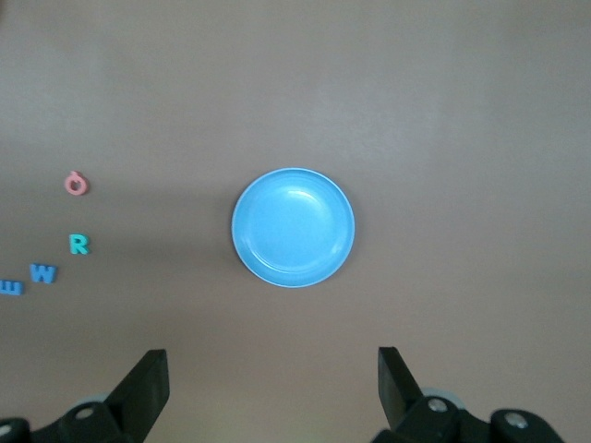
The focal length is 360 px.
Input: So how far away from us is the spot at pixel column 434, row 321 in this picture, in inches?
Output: 25.0
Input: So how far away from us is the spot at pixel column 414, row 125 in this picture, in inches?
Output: 22.6
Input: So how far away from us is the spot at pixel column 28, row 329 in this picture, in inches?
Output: 24.9
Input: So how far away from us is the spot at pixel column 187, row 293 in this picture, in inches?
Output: 24.5
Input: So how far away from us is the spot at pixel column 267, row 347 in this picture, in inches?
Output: 25.2
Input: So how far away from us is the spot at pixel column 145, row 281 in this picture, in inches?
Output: 24.3
